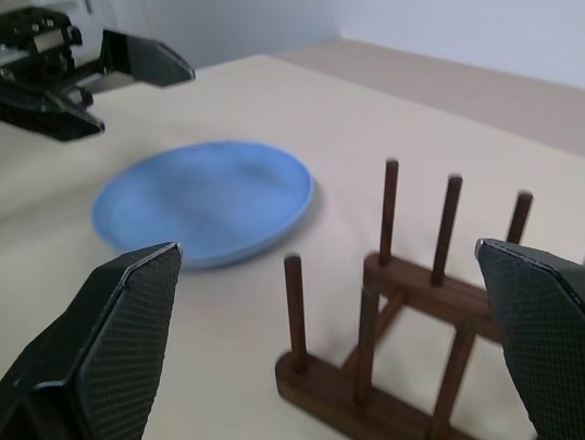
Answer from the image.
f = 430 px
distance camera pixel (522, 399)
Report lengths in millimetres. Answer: 82mm.
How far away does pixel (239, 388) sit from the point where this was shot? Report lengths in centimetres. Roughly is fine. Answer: 24cm.
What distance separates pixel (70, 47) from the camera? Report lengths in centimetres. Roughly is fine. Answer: 27cm.
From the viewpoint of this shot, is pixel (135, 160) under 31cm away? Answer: No.
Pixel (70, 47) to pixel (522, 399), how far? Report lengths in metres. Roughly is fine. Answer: 0.30m.
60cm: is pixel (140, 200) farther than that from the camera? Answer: No.
